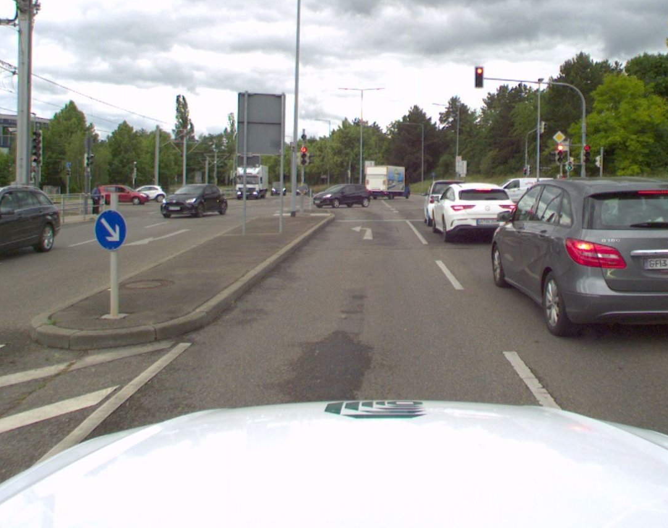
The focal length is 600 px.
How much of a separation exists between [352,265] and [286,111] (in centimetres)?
665

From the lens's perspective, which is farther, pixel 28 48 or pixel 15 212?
pixel 28 48

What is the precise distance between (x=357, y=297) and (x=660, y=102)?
66.4 m

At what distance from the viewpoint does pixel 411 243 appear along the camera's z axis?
46.9 feet

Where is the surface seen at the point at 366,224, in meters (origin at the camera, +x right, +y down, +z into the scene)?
(1.19, -1.42, 21.09)

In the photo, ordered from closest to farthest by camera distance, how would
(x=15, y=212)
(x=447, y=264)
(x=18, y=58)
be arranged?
(x=447, y=264) → (x=15, y=212) → (x=18, y=58)

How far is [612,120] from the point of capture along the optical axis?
200ft

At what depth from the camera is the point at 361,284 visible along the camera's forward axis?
28.8ft

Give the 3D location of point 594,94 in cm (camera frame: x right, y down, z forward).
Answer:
(2964, -1884, 6459)

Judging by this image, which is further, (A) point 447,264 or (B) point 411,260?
(B) point 411,260

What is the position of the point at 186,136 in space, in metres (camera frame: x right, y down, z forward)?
(-17.66, -15.30, 72.08)

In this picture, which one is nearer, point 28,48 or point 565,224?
point 565,224

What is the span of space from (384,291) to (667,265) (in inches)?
149

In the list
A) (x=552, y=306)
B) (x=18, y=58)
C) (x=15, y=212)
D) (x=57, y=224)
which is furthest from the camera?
(x=18, y=58)

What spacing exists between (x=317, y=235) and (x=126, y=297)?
9.84 metres

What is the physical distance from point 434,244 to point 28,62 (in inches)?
630

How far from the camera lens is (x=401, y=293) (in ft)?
26.8

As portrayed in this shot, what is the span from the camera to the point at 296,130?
76.4ft

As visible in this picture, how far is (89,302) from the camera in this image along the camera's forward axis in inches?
277

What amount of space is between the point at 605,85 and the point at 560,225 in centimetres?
6637

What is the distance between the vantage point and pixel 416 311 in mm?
7025

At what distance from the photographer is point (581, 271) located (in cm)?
528

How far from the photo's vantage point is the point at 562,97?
70.9m
